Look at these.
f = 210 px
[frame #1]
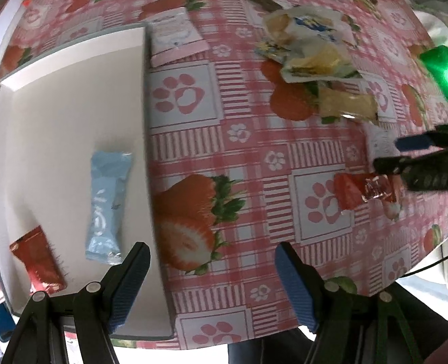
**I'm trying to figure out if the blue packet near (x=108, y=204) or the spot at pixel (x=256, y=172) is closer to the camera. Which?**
The blue packet near (x=108, y=204) is nearer.

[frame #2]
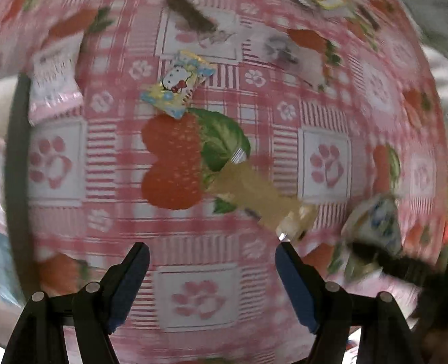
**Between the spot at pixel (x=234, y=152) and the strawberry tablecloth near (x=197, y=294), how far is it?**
I get 131 millimeters.

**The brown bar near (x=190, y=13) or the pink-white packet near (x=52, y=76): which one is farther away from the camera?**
I'd go with the brown bar.

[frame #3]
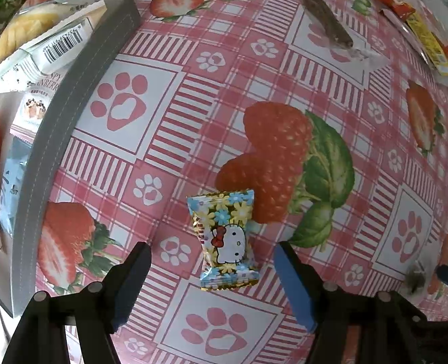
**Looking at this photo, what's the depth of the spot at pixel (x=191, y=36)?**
Its depth is about 115 millimeters.

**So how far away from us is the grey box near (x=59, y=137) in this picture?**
About 104 millimeters from the camera.

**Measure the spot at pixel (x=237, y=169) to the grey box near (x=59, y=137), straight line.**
Close to 119 millimeters.

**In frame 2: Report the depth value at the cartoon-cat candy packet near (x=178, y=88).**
Estimated at 156 millimeters.

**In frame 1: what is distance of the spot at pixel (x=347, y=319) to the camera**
It's 51 millimeters away.

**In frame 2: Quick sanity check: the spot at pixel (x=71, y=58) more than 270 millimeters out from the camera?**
No.

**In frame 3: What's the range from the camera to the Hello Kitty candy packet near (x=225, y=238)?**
The depth is 101 millimeters.

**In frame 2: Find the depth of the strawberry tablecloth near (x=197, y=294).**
Close to 167 millimeters.

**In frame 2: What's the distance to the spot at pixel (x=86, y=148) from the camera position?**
About 138 millimeters.

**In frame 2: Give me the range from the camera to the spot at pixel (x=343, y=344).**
About 40 millimeters from the camera.

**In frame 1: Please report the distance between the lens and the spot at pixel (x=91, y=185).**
Its depth is about 149 millimeters.

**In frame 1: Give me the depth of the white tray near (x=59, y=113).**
About 156 millimeters.

